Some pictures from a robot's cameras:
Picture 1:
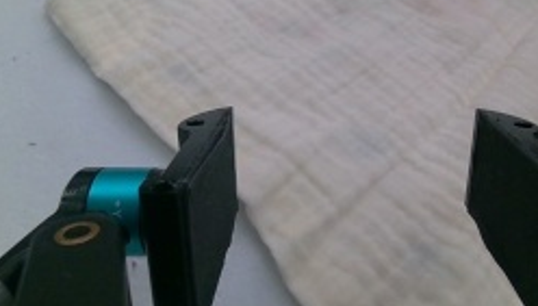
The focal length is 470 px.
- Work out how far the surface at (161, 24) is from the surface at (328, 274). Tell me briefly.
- Just about 12.7 cm.
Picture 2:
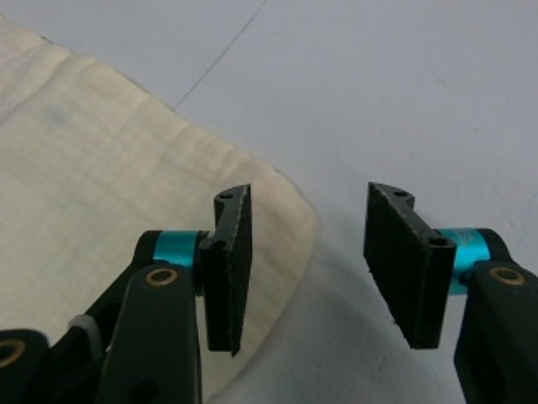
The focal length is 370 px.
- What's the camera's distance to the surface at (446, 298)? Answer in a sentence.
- The depth is 7.0 cm.
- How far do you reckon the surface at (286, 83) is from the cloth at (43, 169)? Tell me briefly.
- Roughly 10.4 cm in a straight line.
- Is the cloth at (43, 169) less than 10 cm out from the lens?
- no
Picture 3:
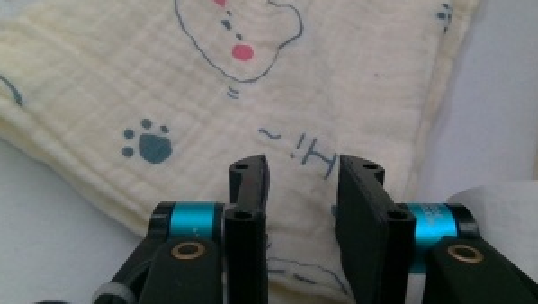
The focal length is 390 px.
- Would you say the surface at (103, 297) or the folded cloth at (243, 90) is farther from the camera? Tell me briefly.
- Looks like the folded cloth at (243, 90).
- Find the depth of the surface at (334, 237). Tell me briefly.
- About 9.7 cm from the camera.
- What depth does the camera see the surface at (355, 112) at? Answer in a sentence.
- It's 14.0 cm away.
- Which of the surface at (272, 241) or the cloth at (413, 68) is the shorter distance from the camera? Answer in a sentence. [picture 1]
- That would be the surface at (272, 241).
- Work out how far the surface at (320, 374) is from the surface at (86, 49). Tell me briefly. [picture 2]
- About 17.1 cm apart.
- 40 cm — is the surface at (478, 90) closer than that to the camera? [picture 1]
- yes
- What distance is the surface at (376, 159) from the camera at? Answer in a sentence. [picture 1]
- The depth is 17.6 cm.
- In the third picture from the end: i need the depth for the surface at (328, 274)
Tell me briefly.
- Approximately 15.3 cm.
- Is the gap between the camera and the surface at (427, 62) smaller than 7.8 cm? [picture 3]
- no
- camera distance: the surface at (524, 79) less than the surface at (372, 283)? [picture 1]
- no
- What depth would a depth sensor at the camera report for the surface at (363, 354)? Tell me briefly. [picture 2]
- Approximately 10.4 cm.
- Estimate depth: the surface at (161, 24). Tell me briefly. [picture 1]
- Estimated at 20.6 cm.
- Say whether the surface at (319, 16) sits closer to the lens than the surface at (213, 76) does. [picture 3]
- no
